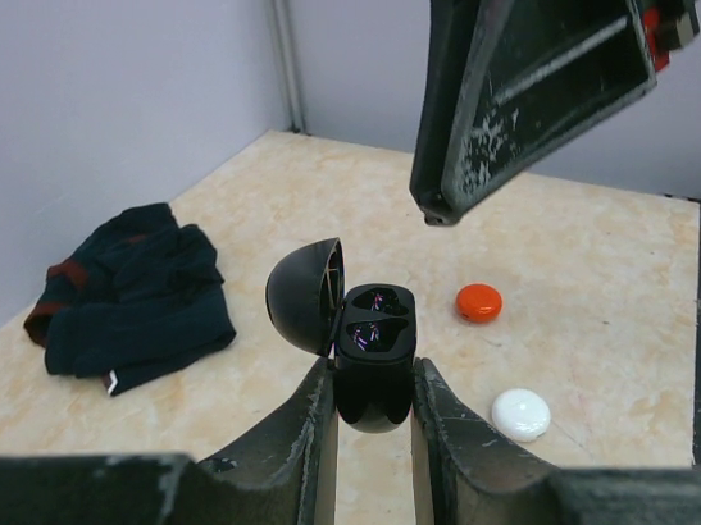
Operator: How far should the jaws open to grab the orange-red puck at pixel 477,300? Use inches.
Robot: The real-world width of the orange-red puck at pixel 477,300 is close to 1.8in.
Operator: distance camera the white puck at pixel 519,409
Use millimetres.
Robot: The white puck at pixel 519,409 appears at a camera distance of 427mm.
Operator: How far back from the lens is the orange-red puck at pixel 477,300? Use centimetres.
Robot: The orange-red puck at pixel 477,300 has a depth from the camera of 53.0cm.
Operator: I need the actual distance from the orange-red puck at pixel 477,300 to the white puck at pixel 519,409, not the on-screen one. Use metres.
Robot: The distance separating the orange-red puck at pixel 477,300 and the white puck at pixel 519,409 is roughly 0.140m.
